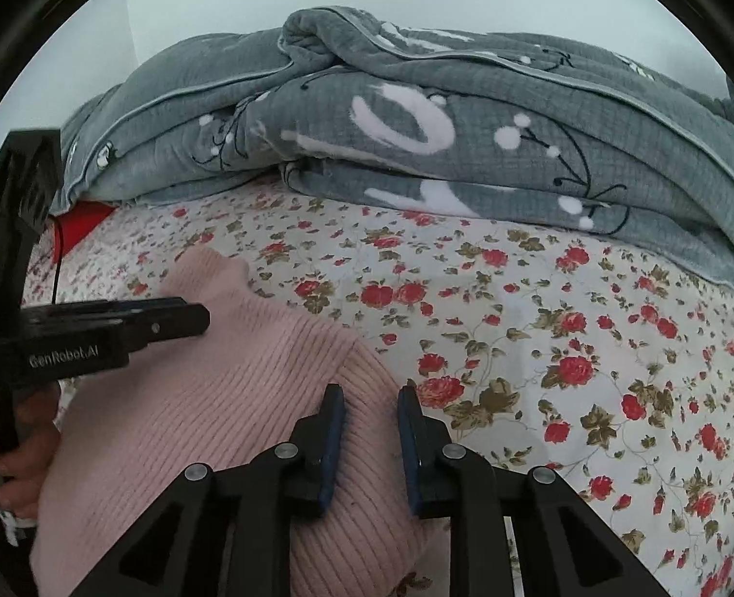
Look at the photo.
Comparing how far the spot at column 465, row 113 and the spot at column 340, row 383 are from the camera, the nearer is the spot at column 340, row 383.
Measured point to point, the spot at column 418, row 250 and the spot at column 312, row 66 are 26 cm apart.
The spot at column 579, row 226 and the spot at column 384, row 376 differ in depth, and the closer of them is the spot at column 384, row 376.
The spot at column 420, row 429 lies at roughly 9 cm from the camera.
Of the spot at column 312, row 66 and the spot at column 418, row 250, the camera is farther from the spot at column 312, row 66.
